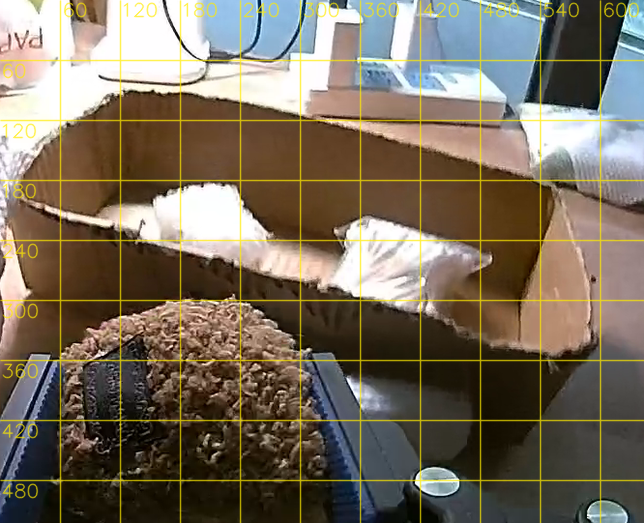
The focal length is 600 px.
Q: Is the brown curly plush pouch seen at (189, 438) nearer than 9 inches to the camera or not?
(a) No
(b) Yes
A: b
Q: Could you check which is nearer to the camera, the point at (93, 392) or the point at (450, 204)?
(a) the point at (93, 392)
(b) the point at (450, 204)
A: a
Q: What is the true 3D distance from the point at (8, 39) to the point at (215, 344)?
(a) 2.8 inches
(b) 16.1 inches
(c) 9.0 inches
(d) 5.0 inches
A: b
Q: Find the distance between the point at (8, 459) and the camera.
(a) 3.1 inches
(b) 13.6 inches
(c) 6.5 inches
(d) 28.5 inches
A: a
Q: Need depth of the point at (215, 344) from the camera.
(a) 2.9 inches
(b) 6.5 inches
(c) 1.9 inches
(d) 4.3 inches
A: d
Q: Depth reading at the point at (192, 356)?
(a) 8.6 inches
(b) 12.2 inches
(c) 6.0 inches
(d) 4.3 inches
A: d
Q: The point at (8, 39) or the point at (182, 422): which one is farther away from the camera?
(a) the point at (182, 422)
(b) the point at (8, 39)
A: b
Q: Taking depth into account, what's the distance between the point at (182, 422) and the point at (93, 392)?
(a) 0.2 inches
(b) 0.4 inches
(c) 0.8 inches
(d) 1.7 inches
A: c
